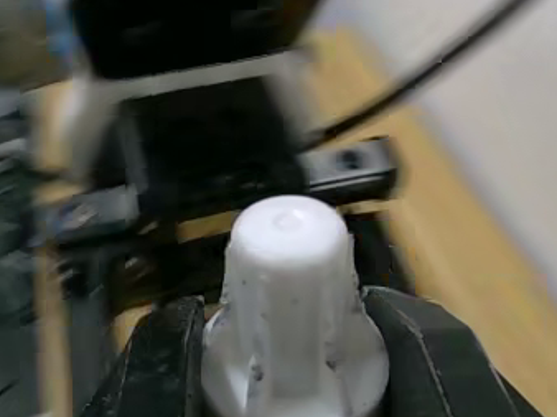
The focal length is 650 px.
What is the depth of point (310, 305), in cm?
7.4
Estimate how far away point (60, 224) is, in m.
0.13
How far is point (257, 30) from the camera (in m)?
0.12
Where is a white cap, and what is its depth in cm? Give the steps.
Position in the image: (294, 366)
Opposite edges: (205, 357), (386, 357)
Size in the image = 386 - 205 = 181 px
Real size ~ 2.3 cm
Distance = focal length * real size / size in the image = 650 * 2.3 / 181 = 8.3 cm
